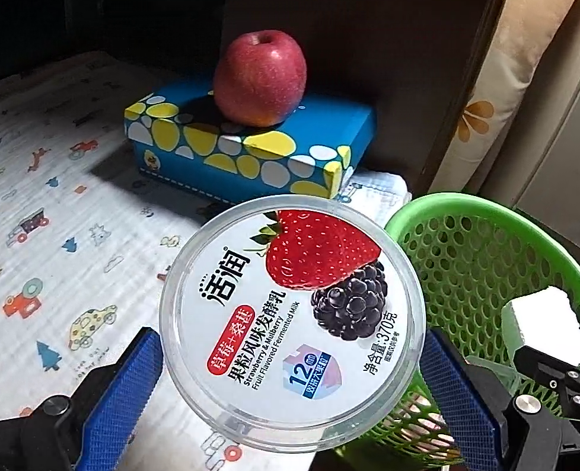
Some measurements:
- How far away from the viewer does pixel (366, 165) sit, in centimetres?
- 44.1 cm.
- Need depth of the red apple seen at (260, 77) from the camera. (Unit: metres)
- 0.273 m.
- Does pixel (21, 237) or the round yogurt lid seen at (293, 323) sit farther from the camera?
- Pixel (21, 237).
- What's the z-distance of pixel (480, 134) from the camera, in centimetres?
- 62.7 cm.
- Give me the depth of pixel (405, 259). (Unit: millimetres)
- 123 mm.
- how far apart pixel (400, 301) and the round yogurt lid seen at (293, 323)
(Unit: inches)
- 1.4 in.
